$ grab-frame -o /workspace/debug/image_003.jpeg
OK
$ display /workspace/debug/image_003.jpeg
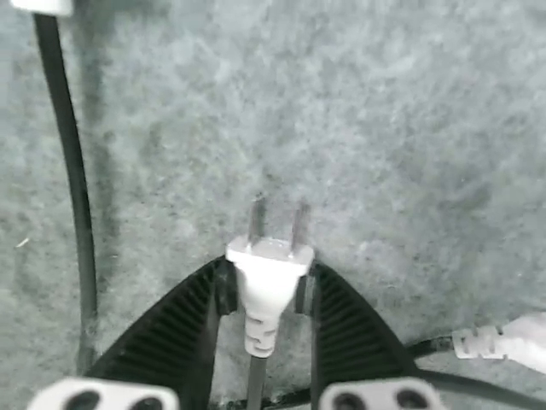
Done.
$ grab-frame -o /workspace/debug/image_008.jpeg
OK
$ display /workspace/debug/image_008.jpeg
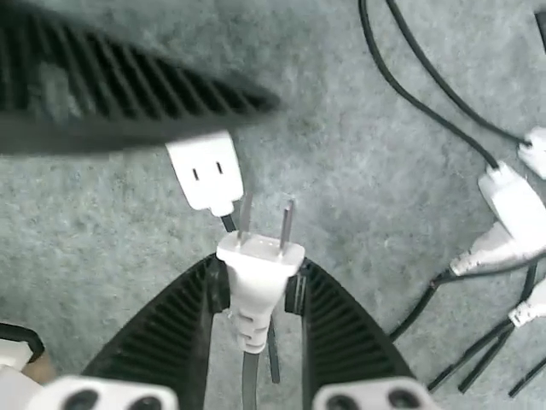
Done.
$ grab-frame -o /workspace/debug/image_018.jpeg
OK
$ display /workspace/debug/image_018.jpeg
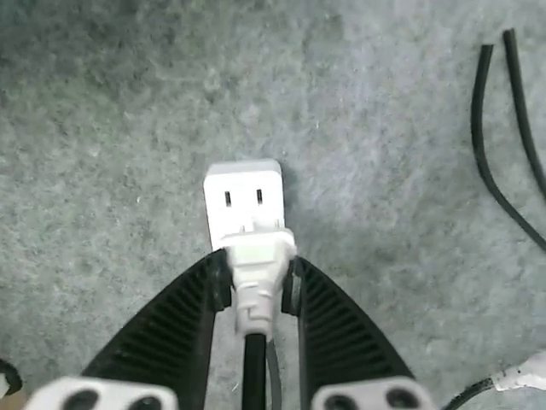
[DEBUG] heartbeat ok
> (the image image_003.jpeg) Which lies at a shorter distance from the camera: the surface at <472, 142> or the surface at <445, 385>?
Should be the surface at <472, 142>.
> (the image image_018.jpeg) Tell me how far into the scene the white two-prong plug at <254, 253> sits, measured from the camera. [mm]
Estimated at 124 millimeters.
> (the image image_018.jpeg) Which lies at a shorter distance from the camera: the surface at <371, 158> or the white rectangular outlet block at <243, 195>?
The white rectangular outlet block at <243, 195>, by the look of it.
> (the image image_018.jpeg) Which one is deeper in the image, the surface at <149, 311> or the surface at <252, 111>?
The farther one is the surface at <252, 111>.
